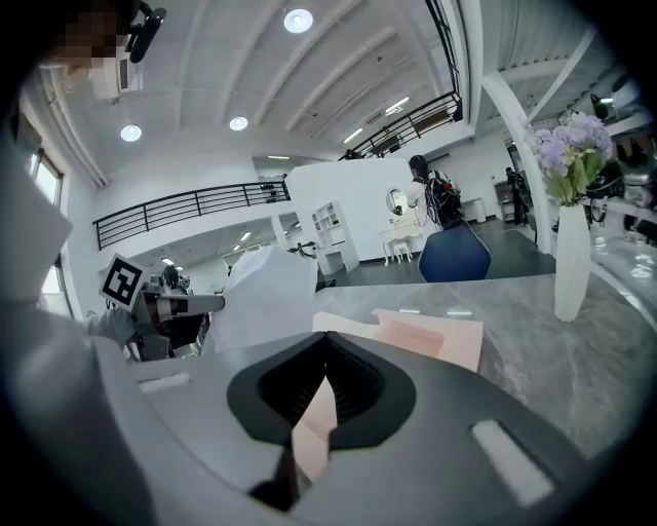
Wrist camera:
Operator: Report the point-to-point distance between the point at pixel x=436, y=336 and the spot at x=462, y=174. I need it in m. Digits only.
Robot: 5.44
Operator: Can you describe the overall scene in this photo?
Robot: A gripper is in the foreground over a grey marbled surface, with pale pink pieces of paper or card near its jaws. Behind it is a bright, white-walled indoor space with an upper level, black railings and ceiling lights. Other equipment and furniture can be seen farther back.
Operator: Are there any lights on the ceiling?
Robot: Yes, there are several.
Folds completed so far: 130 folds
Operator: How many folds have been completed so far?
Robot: So far, 130 folds have been completed.
